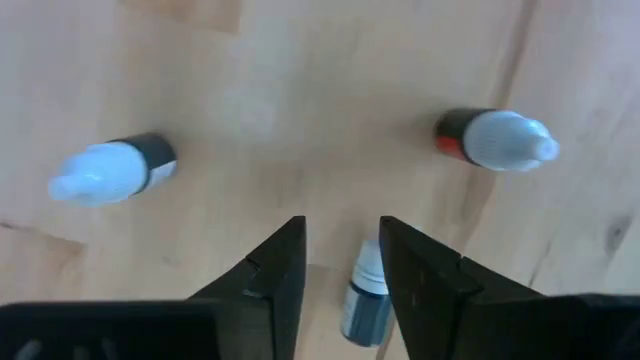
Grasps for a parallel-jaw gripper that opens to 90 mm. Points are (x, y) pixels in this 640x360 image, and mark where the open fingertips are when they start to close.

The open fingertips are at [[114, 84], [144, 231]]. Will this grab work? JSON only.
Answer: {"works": true}

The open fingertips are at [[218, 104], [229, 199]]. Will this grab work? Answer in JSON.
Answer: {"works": false, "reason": "misses"}

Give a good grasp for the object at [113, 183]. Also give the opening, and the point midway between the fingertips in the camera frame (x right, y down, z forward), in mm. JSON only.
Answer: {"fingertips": [[116, 105], [166, 214]], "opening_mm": 41, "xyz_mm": [-62, -6, 114]}

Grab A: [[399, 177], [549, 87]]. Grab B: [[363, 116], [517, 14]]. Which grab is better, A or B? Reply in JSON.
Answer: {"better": "A", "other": "misses"}

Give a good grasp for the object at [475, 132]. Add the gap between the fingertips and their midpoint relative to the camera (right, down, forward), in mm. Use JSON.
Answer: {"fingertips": [[458, 190], [492, 74]], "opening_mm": 41, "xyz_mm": [55, -16, 113]}

